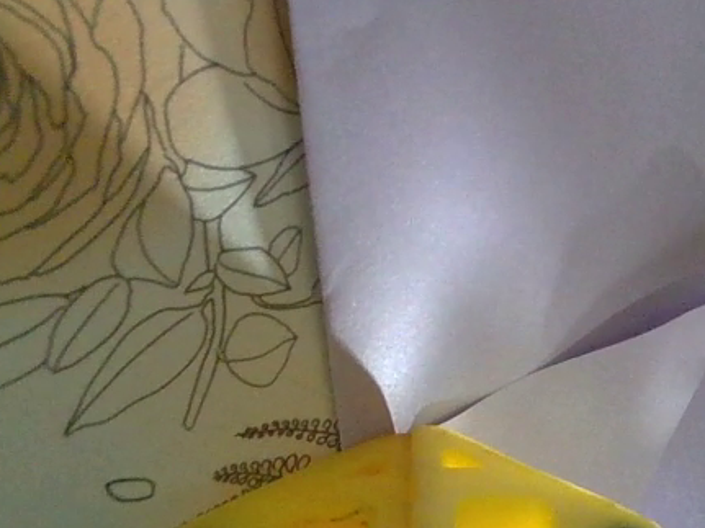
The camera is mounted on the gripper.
Measured from the camera, point <604, 422> is 120 mm away.
The depth offset of point <476, 404> relative to point <277, 340> is 21 mm.
Point <476, 404> lies at a distance from point <149, 322> of about 53 mm.
The picture puts point <404, 180> at a depth of 81 mm.
